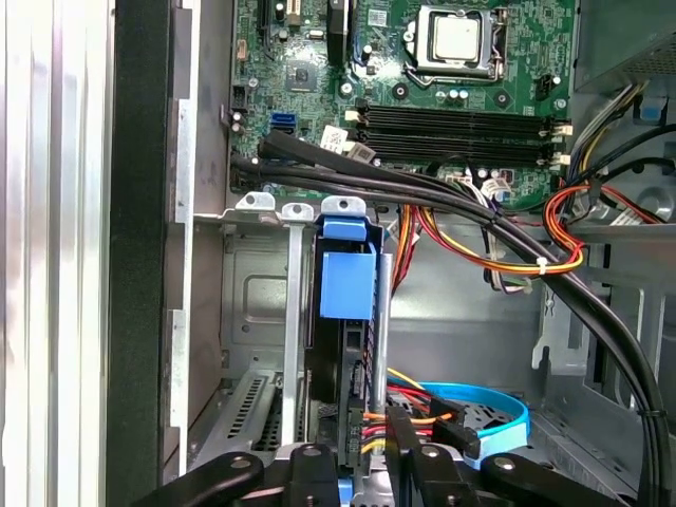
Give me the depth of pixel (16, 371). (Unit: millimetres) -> 319
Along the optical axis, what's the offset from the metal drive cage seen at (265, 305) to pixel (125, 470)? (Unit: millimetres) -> -171
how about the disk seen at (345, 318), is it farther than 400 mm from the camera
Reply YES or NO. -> NO
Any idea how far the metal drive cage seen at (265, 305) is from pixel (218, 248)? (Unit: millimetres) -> 57
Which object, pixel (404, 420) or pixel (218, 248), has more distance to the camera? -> pixel (218, 248)
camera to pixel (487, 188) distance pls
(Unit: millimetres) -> 296
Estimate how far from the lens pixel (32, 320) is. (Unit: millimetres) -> 318
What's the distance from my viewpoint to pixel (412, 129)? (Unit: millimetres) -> 296
